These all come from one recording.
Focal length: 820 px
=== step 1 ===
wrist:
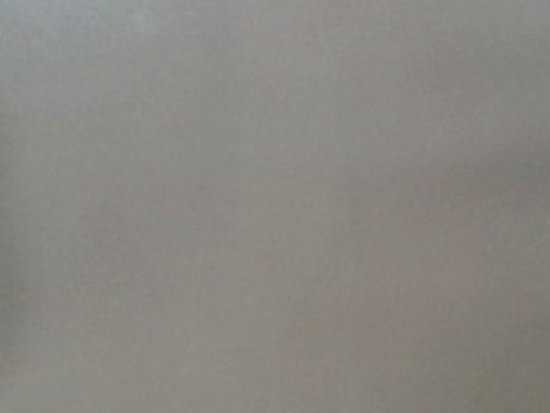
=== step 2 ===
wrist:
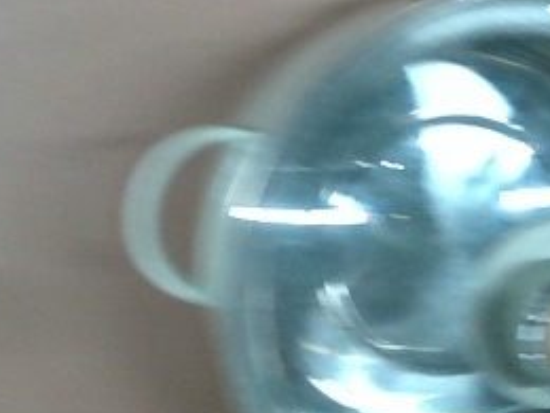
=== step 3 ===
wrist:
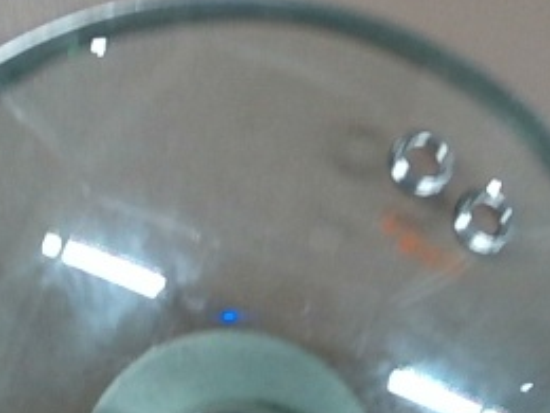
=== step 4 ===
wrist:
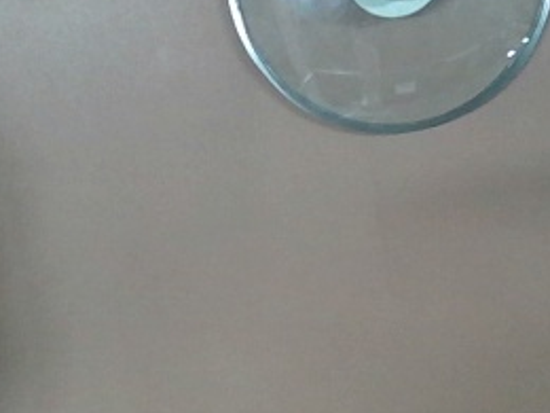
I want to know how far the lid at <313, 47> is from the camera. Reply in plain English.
Along the camera's viewing axis, the lid at <313, 47> is 61.1 cm out.
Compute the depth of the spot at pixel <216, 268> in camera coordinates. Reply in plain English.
The spot at pixel <216, 268> is at a depth of 65.4 cm.
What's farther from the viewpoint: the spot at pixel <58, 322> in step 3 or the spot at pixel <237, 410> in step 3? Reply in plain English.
Looking at the spot at pixel <58, 322> in step 3 and the spot at pixel <237, 410> in step 3, the one further back is the spot at pixel <58, 322> in step 3.
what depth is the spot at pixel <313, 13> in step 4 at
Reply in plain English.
From where the picture was taken, the spot at pixel <313, 13> in step 4 is about 60.6 cm away.
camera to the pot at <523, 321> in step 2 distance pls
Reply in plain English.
From where the picture was taken, the pot at <523, 321> in step 2 is about 27.0 cm away.
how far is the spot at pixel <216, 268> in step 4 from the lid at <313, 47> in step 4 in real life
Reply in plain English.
The straight-line distance between the lid at <313, 47> in step 4 and the spot at pixel <216, 268> in step 4 is 18.8 cm.
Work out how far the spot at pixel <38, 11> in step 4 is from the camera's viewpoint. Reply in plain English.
The range from the camera to the spot at pixel <38, 11> in step 4 is 61.3 cm.
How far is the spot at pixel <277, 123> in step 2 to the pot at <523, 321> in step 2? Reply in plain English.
In the real scene, the spot at pixel <277, 123> in step 2 and the pot at <523, 321> in step 2 are separated by 10.9 cm, point to point.
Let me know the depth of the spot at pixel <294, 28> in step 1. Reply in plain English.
The spot at pixel <294, 28> in step 1 has a depth from the camera of 60.9 cm.
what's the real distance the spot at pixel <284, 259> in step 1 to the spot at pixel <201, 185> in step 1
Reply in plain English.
The Euclidean distance from the spot at pixel <284, 259> in step 1 to the spot at pixel <201, 185> in step 1 measures 8.8 cm.
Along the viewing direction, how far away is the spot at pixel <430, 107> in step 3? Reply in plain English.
From where the picture was taken, the spot at pixel <430, 107> in step 3 is about 22.3 cm away.
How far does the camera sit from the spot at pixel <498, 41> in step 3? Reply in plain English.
From the look of it, the spot at pixel <498, 41> in step 3 is 22.4 cm from the camera.
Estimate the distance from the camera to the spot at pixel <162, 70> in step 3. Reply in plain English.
Looking through the camera, the spot at pixel <162, 70> in step 3 is about 22.0 cm away.
